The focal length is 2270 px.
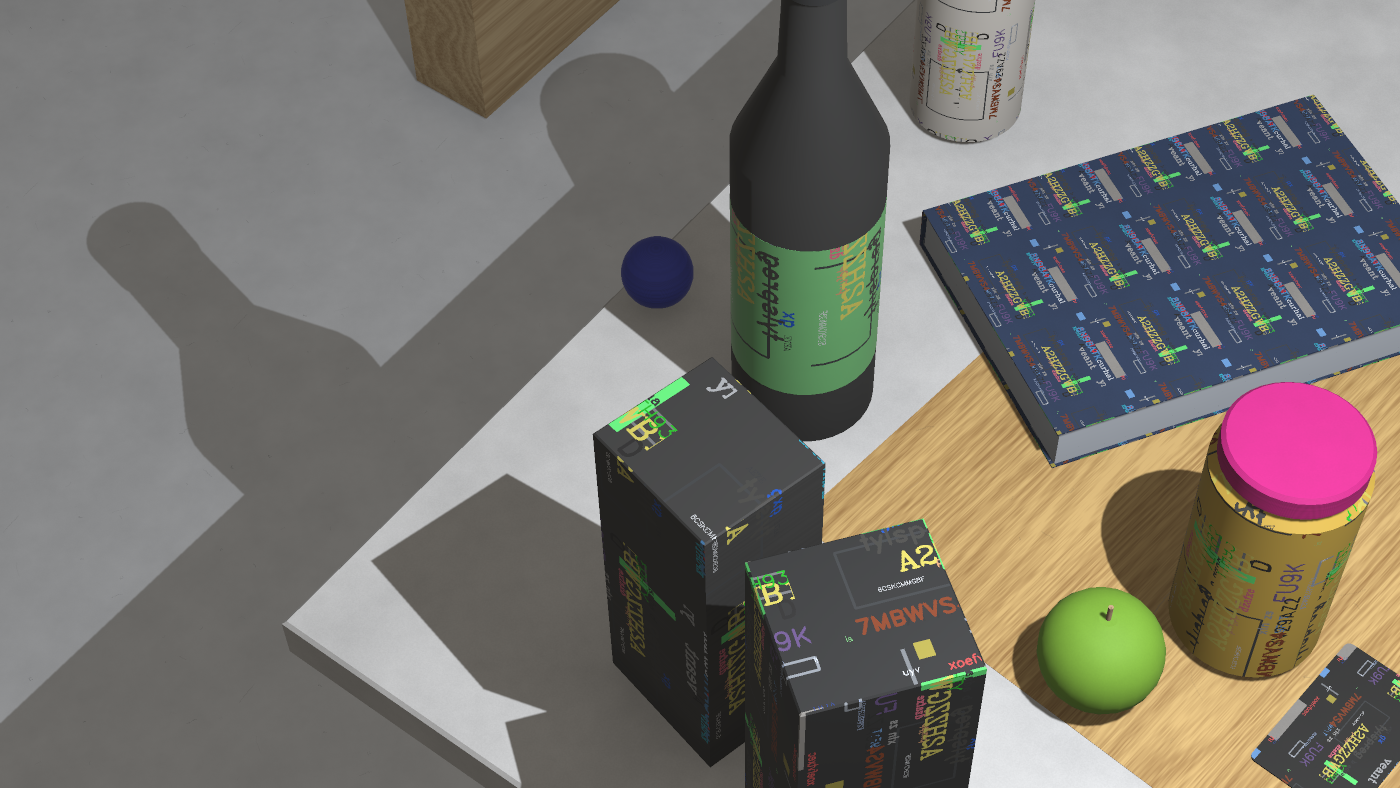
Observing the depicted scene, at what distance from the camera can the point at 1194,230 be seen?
124.4cm

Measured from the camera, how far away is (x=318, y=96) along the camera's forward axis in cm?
235.4

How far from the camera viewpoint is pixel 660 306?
1.237 meters

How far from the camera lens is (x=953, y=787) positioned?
0.948 metres

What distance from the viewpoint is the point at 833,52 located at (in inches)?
39.80

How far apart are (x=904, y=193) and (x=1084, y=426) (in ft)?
0.686

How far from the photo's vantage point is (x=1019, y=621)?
112.4 centimetres

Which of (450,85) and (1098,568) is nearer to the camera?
(1098,568)

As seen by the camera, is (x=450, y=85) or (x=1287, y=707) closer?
(x=1287, y=707)

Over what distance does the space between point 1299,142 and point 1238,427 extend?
0.329 m

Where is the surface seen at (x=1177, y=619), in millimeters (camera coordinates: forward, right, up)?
(1105, 232, -110)

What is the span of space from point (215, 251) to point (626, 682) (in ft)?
4.042

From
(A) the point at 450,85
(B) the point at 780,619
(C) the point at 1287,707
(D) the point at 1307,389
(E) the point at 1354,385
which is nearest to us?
(B) the point at 780,619

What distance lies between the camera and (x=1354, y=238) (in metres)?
1.238

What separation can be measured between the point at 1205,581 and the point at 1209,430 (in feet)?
0.506

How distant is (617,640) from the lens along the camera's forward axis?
108.8 centimetres

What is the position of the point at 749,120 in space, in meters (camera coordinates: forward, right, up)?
(1.053, 0.023, 0.127)
